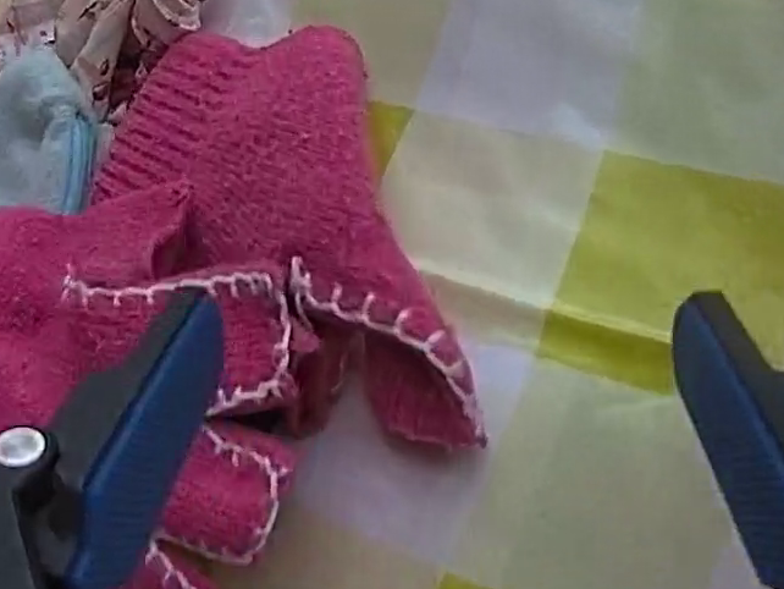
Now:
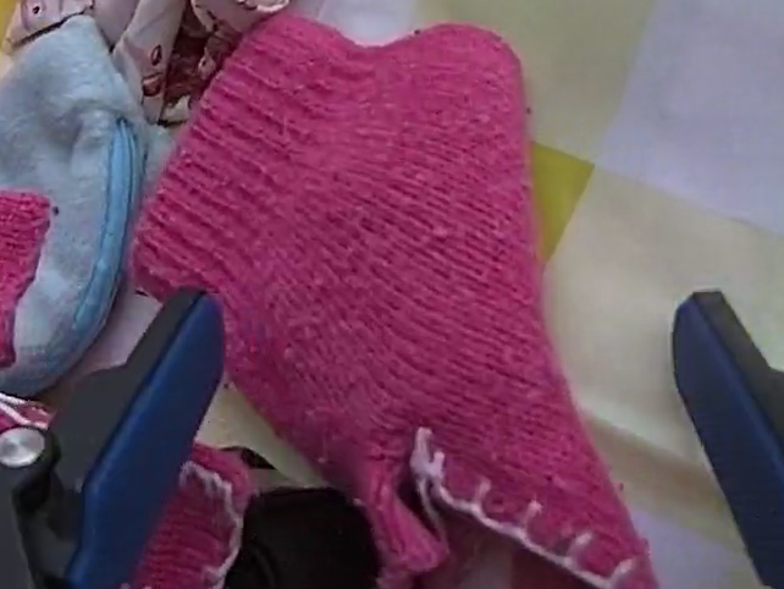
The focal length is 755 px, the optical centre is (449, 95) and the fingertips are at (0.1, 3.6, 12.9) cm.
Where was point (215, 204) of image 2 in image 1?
[151, 156]
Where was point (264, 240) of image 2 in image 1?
[187, 173]
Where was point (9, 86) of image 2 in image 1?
out of view
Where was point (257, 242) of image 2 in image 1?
[182, 176]
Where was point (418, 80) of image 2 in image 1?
[292, 60]
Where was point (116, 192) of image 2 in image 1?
[76, 165]
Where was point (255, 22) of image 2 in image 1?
[178, 36]
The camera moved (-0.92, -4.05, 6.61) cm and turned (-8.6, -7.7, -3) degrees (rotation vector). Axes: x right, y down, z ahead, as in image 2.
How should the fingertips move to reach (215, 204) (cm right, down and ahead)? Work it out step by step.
Match in image 1: (151, 156)
Lens distortion: significant, but it mostly cancels in the depth
Without the rotation = (151, 156) rotated by (8.6, 7.7, 3) degrees = (263, 30)
Shift in y = 30 - 204 = -174 px
Pixels from centre = 30 - 95 = -65 px
Depth = (focal length * move down - pixels from centre * move ahead) / shift = (755 * (-4.05) - (-65) * 6.61) / (-174) = (-3057.75 - (-429.65)) / (-174) = -2628.1 / (-174) = 15.1 cm
Right of the camera: about -4.9 cm
Down from the camera: about 2.3 cm
Offset = (right, down, depth) - fingertips = (-4.9, 2.3, 15.1) - (0.1, 3.6, 12.9) = (-5.0, -1.3, 2.2) cm
Between the fingers? no
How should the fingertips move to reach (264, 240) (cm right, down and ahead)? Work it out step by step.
Match in image 1: (187, 173)
Lens distortion: small
Without the rotation = (187, 173) rotated by (8.6, 7.7, 3) degrees = (296, 48)
Shift in y = 48 - 240 = -192 px
Pixels from centre = 48 - 95 = -47 px
Depth = (focal length * move down - pixels from centre * move ahead) / shift = (755 * (-4.05) - (-47) * 6.61) / (-192) = (-3057.75 - (-310.67)) / (-192) = -2747.08 / (-192) = 14.3 cm
Right of the camera = (x - centre x) * depth / focal length = (264 - 449) * 14.3 / 755 = -3.5 cm
Down from the camera = (y - centre y) * depth / focal length = (240 - 95) * 14.3 / 755 = 2.7 cm
Offset = (right, down, depth) - fingertips = (-3.5, 2.7, 14.3) - (0.1, 3.6, 12.9) = (-3.6, -0.9, 1.4) cm
Between the fingers? no
